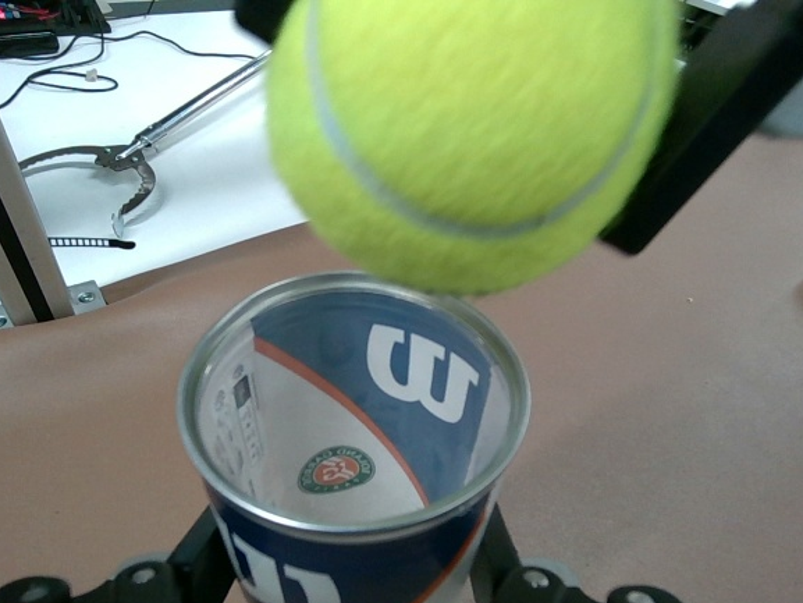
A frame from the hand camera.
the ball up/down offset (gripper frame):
Up 97 millimetres.
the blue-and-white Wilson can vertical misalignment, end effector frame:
Up 43 millimetres.
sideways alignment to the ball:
Right 20 millimetres.
